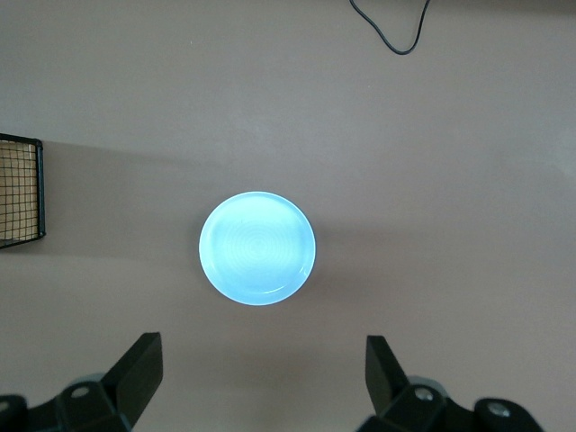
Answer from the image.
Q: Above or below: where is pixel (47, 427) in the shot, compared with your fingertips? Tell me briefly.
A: Pixel (47, 427) appears below the fingertips in the shot.
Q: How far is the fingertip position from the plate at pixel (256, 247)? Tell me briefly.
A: approx 41.0 centimeters
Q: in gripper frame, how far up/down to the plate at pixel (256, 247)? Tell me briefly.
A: Move the gripper 3.7 centimeters down.
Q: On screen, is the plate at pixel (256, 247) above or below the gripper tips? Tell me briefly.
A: The plate at pixel (256, 247) appears above the gripper tips in the 2D image.
